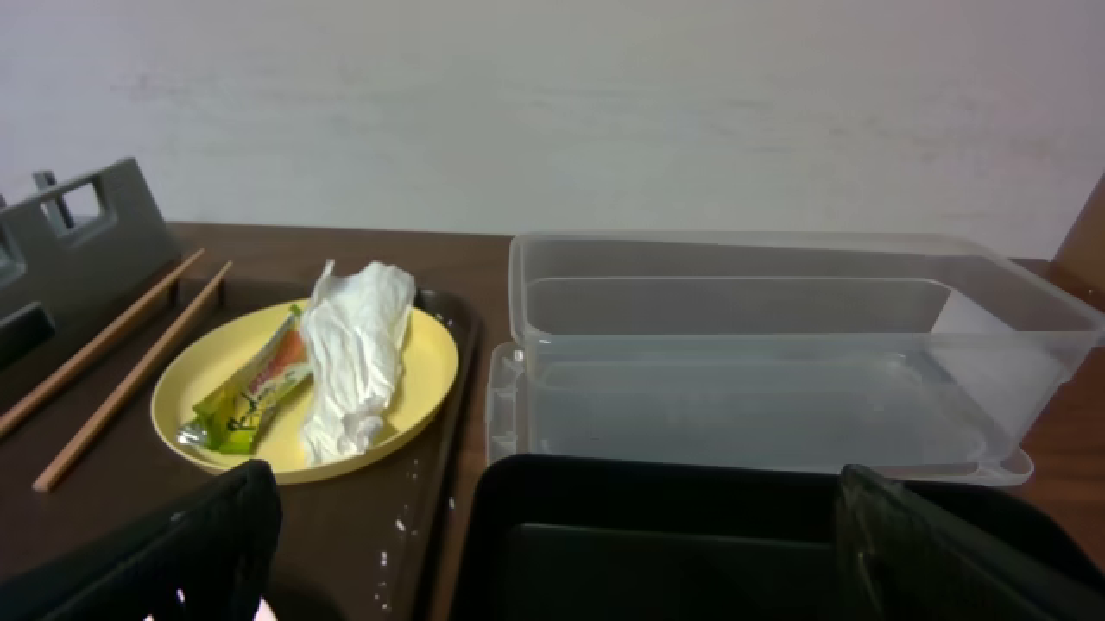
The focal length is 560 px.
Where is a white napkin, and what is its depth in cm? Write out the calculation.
Position in the image: (358, 311)
Edge pixels: (311, 358), (399, 373)
Span in the image = √((399 − 311)² + (373 − 358)²) = 89 px
Actual span ≈ 6.0 cm
Depth = focal length × actual span ÷ span in the image = 560 × 6.0 ÷ 89 = 37.8 cm
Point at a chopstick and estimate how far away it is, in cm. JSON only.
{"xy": [71, 454], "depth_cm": 31.1}
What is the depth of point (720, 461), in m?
0.314
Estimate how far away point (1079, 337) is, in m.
0.282
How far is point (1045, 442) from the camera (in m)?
0.365
